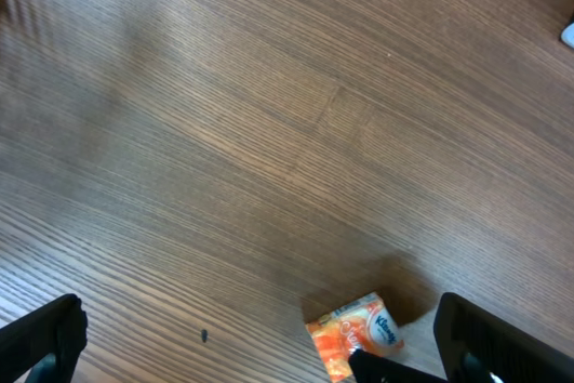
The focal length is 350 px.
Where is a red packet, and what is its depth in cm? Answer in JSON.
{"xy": [358, 328], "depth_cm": 30.7}
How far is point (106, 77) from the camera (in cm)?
28.5
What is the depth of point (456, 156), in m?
0.319
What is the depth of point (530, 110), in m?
0.318
